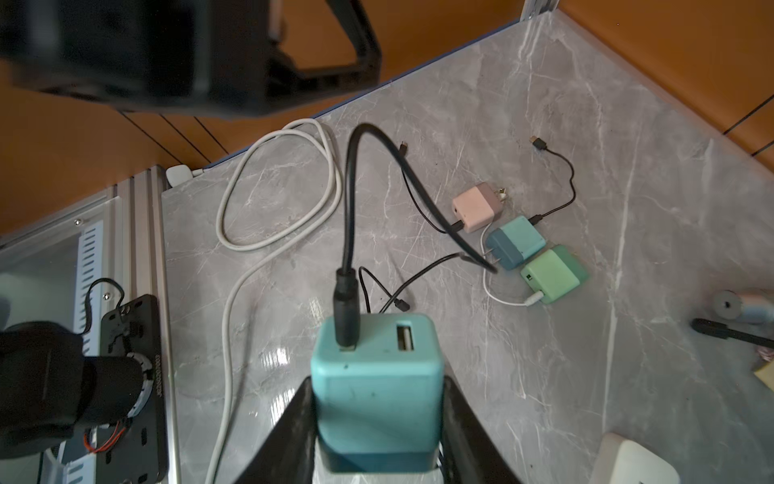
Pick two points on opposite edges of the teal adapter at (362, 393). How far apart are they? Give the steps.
True size ≈ 3.9 cm
Opposite edges: (314, 393), (442, 393)
Apparent size = 442 - 314 = 128 px
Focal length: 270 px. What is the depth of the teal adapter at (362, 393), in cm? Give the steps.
Distance = focal length * true size / apparent size = 270 * 3.9 / 128 = 8.2 cm
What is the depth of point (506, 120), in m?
0.388
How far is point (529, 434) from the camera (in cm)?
24.9
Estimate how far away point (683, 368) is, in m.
0.251
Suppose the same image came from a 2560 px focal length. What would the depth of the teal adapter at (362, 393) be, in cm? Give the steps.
Distance = focal length * true size / apparent size = 2560 * 3.9 / 128 = 78.0 cm
